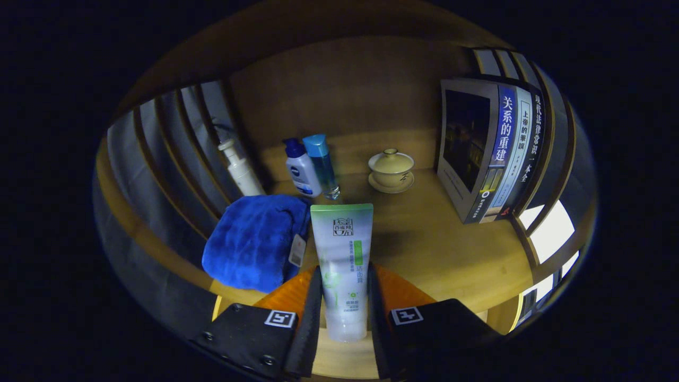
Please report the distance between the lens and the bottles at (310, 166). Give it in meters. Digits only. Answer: 0.328
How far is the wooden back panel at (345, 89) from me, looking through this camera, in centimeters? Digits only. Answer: 27.7
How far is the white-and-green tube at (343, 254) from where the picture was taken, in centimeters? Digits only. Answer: 11.3
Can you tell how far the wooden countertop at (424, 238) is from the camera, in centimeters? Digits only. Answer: 24.4
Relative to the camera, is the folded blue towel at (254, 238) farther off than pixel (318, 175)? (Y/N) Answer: N
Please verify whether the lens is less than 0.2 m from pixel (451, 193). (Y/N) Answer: N
